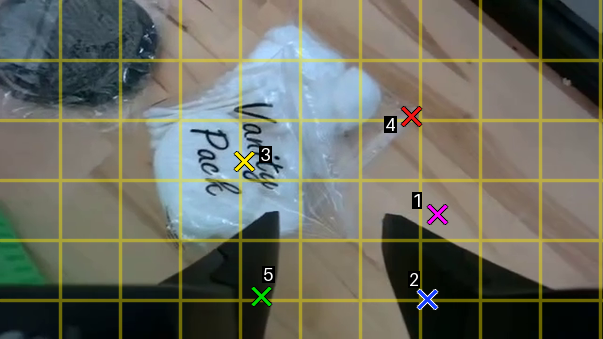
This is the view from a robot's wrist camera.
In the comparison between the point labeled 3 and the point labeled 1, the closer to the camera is the point labeled 3.
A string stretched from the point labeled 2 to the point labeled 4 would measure 141mm.
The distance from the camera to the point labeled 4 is 193mm.
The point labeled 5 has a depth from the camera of 81mm.
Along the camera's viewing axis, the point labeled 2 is 75mm out.
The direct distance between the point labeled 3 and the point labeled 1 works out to 120mm.
